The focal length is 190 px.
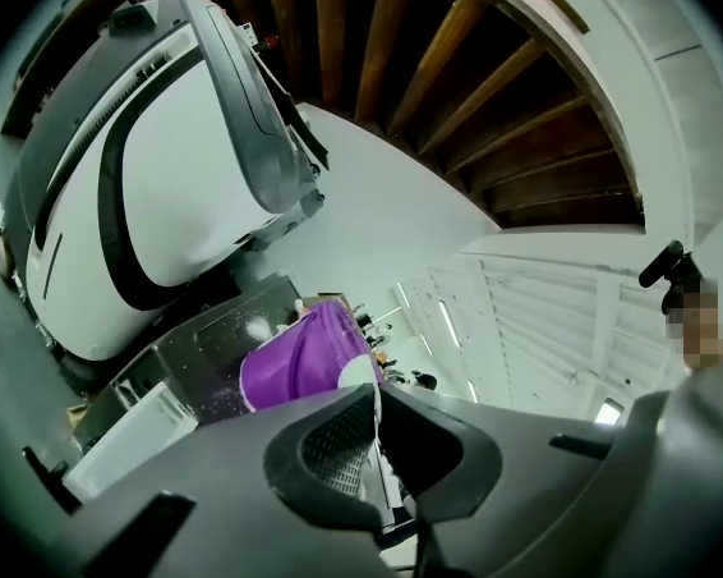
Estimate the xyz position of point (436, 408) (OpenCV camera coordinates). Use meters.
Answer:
(0.032, 0.052, 0.073)

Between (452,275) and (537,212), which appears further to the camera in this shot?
(452,275)

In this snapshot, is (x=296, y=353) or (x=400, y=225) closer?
(x=296, y=353)

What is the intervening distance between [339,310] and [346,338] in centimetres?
4.3

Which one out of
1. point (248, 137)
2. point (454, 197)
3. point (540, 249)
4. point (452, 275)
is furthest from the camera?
point (452, 275)

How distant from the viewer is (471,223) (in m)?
1.524

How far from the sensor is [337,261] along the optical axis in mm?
1495

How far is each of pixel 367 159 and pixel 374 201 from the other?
336 mm

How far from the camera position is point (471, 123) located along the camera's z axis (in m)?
0.828

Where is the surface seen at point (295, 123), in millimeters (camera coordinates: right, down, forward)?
(-161, -393, 366)

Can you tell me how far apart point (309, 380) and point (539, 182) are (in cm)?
160.9

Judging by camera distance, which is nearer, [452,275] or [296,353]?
[296,353]

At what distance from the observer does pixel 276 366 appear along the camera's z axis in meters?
0.219

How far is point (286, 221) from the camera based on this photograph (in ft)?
3.310

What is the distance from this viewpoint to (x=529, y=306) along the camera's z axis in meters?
1.749

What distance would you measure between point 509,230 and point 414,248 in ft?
2.921

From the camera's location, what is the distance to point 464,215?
149.3cm

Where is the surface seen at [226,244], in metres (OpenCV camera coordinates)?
(-0.314, -0.102, 0.396)

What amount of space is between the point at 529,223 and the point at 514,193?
0.336 meters

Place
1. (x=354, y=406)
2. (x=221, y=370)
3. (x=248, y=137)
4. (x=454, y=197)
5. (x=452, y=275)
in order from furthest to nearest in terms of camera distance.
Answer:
(x=452, y=275) > (x=454, y=197) > (x=248, y=137) > (x=221, y=370) > (x=354, y=406)

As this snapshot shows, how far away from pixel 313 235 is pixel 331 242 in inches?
5.64

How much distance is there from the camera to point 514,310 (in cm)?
204.0

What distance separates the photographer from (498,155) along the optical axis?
0.933m
